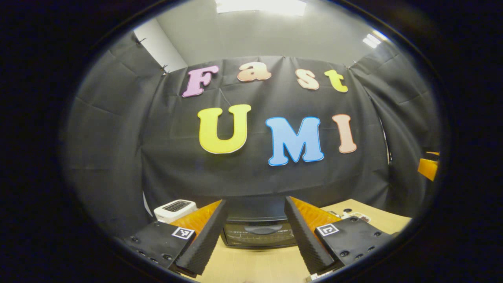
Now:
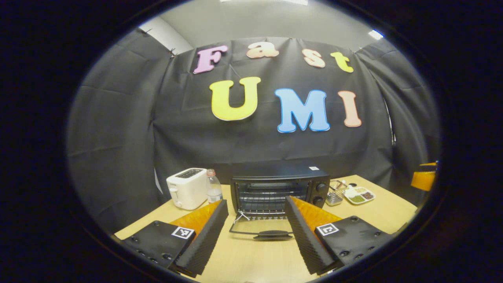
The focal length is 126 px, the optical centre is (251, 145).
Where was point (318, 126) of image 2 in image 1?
[311, 157]
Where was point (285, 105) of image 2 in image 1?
[276, 136]
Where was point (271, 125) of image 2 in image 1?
[262, 158]
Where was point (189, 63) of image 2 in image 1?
[179, 84]
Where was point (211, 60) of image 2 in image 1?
[201, 83]
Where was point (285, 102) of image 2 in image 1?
[276, 133]
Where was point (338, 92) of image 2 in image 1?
[333, 117]
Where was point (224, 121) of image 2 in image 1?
[213, 154]
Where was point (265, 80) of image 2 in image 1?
[255, 108]
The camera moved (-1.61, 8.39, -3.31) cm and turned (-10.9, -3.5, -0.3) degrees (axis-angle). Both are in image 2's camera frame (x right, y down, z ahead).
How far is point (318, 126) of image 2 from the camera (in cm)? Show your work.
Match in image 1: (311, 157)
Lens distortion: too large to triangulate
Estimated depth ≈ 72.7 cm
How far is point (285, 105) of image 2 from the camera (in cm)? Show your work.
Match in image 1: (276, 136)
Lens distortion: too large to triangulate
Estimated depth ≈ 73.5 cm
